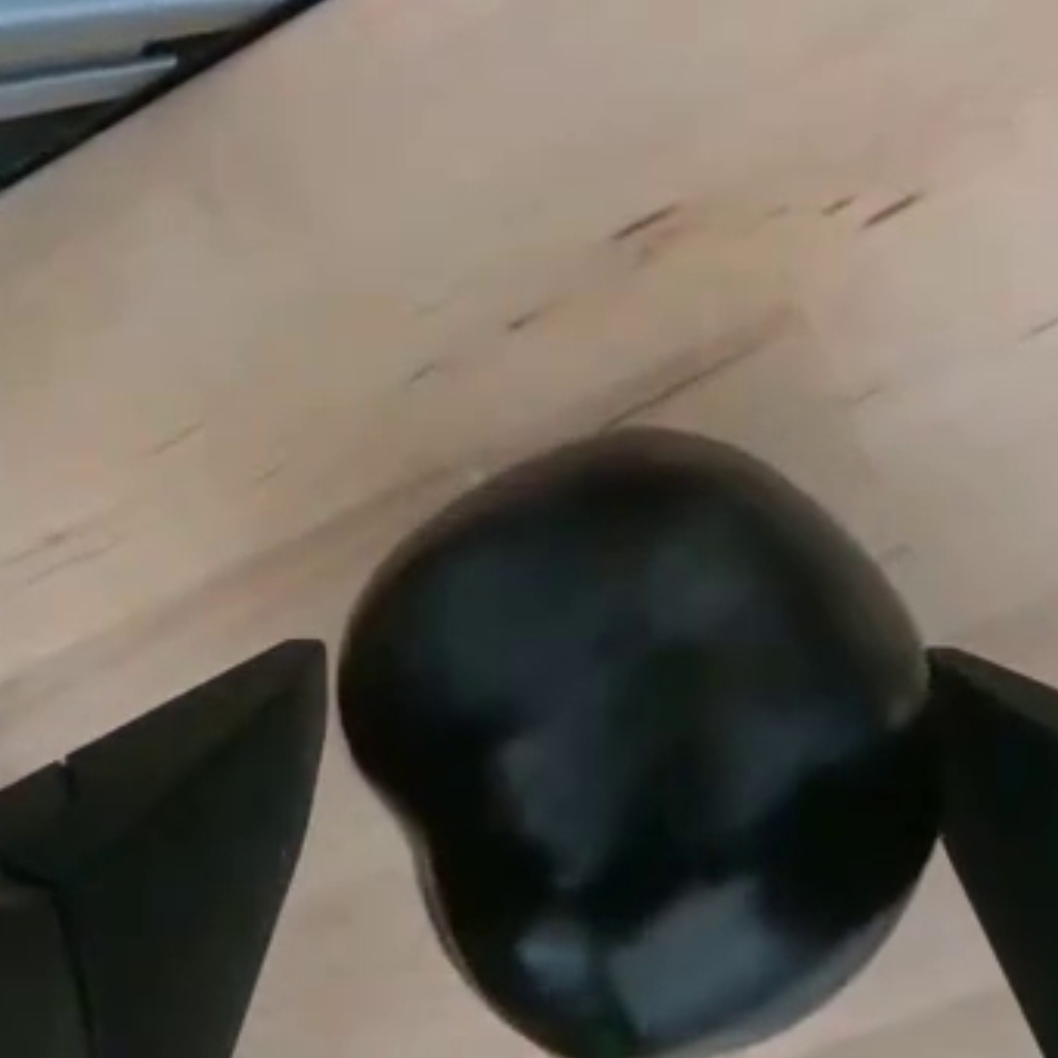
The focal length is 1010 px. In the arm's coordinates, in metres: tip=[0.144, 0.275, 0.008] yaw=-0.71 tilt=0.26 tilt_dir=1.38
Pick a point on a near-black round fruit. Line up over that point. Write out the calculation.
Near-black round fruit: pixel (637, 733)
Going straight down, the gripper lands at: (637, 680)
Offset right in the picture ~ 0.001 m
Offset up in the picture ~ 0.005 m (measured in the arm's xy plane; from this camera angle, the point appears below the landing spot)
Picture right, in the arm's axes = (cos(yaw), sin(yaw)) = (cos(-0.71), sin(-0.71)) = (0.758, -0.652)
Picture up, in the arm's axes = (-sin(yaw), cos(yaw)) = (0.652, 0.758)
Move = offset right * picture right + offset up * picture up = 0.001 * (0.758, -0.652) + 0.005 * (0.652, 0.758) = (0.004, 0.003) m
New position = tip + move = (0.144, 0.275) + (0.004, 0.003) = (0.148, 0.278) m
Distance to move = sqrt(0.004**2 + 0.003**2) = 0.005 m
Lined up already (within 0.02 m)? 0.005 < 0.02, so yes
